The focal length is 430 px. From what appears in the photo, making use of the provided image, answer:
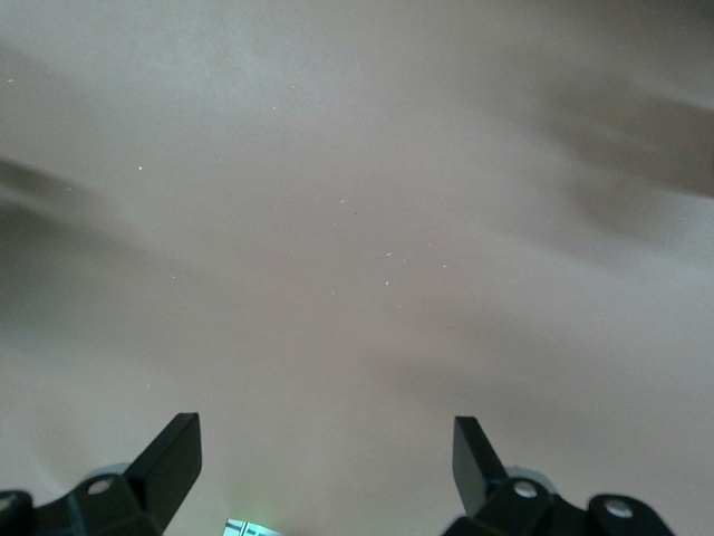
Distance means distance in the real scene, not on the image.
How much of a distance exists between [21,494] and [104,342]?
1.810ft

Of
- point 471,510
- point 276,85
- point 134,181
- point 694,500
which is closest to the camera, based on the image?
point 471,510

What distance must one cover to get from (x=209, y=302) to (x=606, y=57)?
57.7 centimetres

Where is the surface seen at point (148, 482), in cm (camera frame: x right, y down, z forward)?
(-5.6, 5.7, 11.4)

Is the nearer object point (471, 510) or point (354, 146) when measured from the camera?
point (471, 510)

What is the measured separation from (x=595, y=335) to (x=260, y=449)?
495 mm

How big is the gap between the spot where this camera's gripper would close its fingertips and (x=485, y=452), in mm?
63

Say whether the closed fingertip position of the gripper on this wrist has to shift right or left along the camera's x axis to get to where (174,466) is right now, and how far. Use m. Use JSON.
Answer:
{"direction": "left", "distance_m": 0.045}

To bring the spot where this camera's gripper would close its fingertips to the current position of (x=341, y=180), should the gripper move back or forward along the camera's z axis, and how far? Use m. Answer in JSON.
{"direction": "forward", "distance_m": 0.379}

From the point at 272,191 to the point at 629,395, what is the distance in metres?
0.551

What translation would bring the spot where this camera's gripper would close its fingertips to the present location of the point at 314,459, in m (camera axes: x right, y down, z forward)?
(-0.056, 0.219, 0.468)

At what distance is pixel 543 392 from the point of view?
0.589 m

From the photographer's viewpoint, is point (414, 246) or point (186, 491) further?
point (414, 246)

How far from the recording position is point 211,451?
0.639 meters

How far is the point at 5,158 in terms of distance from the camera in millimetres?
560

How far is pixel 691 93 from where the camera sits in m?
0.496

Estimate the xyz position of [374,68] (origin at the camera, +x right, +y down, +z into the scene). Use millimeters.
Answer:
(17, -239, 512)

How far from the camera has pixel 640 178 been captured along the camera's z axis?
20.48 inches

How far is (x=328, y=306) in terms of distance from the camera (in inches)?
22.81

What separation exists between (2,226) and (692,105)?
0.886 metres

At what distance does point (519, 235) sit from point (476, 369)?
0.189 metres

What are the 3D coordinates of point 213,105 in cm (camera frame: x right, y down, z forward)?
(-18.1, -20.3, 53.2)

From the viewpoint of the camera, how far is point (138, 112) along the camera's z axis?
0.538 meters

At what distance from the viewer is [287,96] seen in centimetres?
52.4

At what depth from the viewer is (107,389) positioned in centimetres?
62.5

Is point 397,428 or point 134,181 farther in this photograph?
point 397,428

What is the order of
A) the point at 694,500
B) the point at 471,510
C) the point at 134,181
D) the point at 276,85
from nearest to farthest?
the point at 471,510 < the point at 276,85 < the point at 134,181 < the point at 694,500
